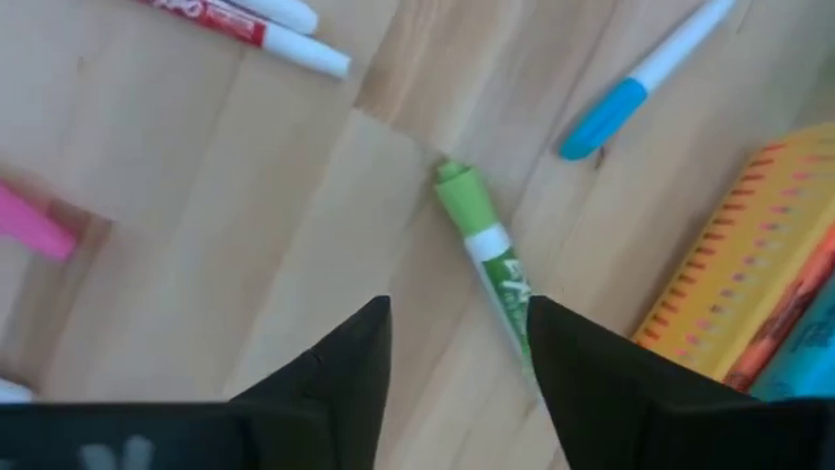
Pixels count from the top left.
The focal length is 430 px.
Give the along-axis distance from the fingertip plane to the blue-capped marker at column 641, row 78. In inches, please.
I'd say 3.2 inches.
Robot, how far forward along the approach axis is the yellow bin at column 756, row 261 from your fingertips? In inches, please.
1.6 inches or so.
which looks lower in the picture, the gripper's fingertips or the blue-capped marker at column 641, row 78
The gripper's fingertips are lower in the picture.
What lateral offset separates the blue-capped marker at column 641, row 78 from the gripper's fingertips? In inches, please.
3.0 inches to the right to line up with the blue-capped marker at column 641, row 78.
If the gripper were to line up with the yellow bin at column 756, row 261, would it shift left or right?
It's right for the yellow bin at column 756, row 261.
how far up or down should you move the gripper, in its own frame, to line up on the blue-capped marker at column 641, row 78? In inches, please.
I'd say 2.2 inches up.
